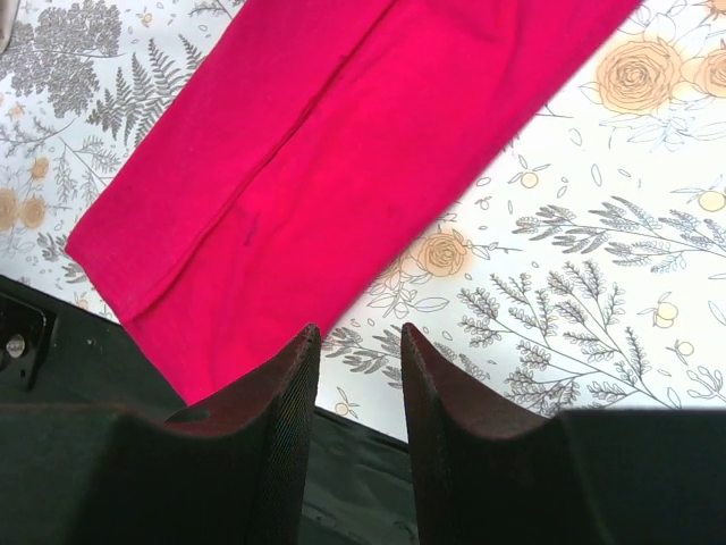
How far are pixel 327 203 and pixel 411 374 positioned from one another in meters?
0.191

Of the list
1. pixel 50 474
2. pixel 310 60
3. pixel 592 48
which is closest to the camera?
pixel 50 474

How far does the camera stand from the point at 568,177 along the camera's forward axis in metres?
0.246

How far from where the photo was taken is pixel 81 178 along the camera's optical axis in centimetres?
36.9

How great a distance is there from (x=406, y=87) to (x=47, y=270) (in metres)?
0.331

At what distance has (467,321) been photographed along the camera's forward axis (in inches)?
10.19

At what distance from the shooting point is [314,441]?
285 mm

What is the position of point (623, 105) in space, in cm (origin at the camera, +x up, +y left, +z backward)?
(9.4, -14.1, -24.0)

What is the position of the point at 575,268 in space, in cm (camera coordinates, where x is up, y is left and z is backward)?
(0.5, -11.6, -24.2)

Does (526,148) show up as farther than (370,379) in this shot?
No

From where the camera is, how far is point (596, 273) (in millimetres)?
239

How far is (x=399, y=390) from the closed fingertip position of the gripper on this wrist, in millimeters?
132

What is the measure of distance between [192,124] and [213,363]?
176mm

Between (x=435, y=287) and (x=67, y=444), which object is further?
(x=435, y=287)

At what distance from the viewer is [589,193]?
9.55 inches

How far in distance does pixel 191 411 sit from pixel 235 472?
1.13 inches

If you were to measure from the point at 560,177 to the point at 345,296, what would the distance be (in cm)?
14.3

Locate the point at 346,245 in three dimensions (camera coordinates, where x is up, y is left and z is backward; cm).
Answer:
(2.0, 1.1, -28.1)

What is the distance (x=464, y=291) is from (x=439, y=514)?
0.197 m

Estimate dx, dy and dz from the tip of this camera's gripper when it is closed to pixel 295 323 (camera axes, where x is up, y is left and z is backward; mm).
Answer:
(-10, 42, -139)

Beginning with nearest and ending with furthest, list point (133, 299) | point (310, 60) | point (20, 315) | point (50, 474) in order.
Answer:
point (50, 474), point (310, 60), point (133, 299), point (20, 315)

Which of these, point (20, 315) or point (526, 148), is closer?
point (526, 148)

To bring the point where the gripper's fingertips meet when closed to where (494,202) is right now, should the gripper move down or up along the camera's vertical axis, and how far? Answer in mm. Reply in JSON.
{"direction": "up", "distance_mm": 63}

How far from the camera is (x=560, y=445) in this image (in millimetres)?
35

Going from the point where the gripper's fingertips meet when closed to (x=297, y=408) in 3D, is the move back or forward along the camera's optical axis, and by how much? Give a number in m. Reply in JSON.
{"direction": "back", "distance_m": 0.053}

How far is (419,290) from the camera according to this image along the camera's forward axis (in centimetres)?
26.9

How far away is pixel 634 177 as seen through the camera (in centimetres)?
23.6
